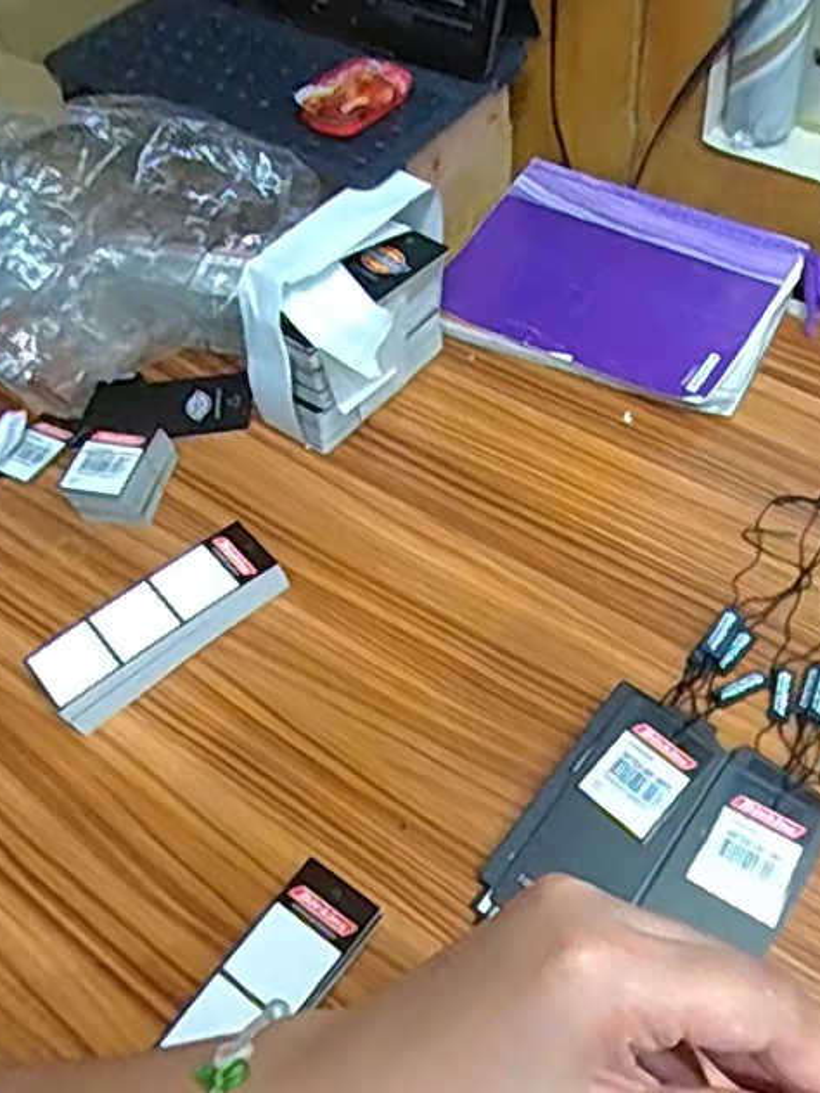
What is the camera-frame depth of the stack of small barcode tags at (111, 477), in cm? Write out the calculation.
Edges: (61, 477), (170, 477)
Physical size across the line of sight ~ 5.9 cm
Size in pixels = 170 - 61 = 109 px
Focal length ~ 990 px
Depth = focal length * physical size / size in pixels = 990 * 5.9 / 109 = 53.6 cm
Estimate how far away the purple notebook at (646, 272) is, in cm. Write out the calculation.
Edges: (469, 239), (773, 336)
Physical size across the line of sight ~ 20.1 cm
Size in pixels = sqrt((773 - 469)**2 + (336 - 239)**2) = 319 px
Depth = focal length * physical size / size in pixels = 990 * 20.1 / 319 = 62.4 cm
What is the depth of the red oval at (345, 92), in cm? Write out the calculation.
Edges: (307, 127), (403, 66)
Physical size across the line of sight ~ 6.6 cm
Size in pixels = sqrt((403 - 307)**2 + (127 - 66)**2) = 114 px
Depth = focal length * physical size / size in pixels = 990 * 6.6 / 114 = 57.3 cm
